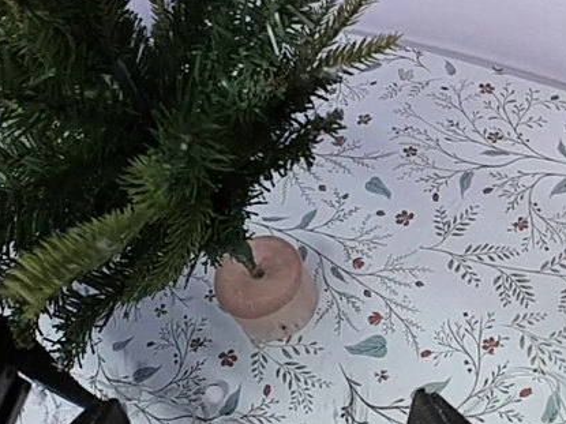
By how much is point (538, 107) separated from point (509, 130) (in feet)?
0.162

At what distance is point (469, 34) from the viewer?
1.677 feet

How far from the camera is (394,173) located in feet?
1.480

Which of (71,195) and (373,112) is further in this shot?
(373,112)

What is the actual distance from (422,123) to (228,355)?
30.7 centimetres

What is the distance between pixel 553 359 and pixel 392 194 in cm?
21.3

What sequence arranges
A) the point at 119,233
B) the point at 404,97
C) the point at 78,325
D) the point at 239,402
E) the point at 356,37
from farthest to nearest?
the point at 356,37, the point at 404,97, the point at 239,402, the point at 78,325, the point at 119,233

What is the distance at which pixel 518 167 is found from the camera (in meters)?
0.406

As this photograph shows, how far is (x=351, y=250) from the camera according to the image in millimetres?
416

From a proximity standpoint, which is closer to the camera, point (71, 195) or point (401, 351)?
point (71, 195)

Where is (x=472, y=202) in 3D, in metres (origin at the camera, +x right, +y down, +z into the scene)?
(0.174, -0.007, 0.403)

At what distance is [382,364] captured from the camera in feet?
1.133

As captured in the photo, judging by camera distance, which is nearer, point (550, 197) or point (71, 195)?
point (71, 195)

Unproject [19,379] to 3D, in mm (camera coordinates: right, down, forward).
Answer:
(-161, 106, 244)

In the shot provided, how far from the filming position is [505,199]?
15.47 inches

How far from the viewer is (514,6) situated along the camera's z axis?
436 mm

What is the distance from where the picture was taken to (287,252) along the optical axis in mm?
377

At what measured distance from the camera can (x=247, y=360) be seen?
0.382 metres

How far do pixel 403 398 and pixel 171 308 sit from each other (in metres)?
0.233

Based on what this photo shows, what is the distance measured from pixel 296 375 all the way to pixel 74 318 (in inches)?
7.80

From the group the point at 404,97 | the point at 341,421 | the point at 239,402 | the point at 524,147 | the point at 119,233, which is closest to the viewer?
the point at 119,233

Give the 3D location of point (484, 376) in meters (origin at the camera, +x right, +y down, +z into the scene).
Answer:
(0.152, 0.124, 0.313)

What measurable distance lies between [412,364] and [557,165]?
0.768ft
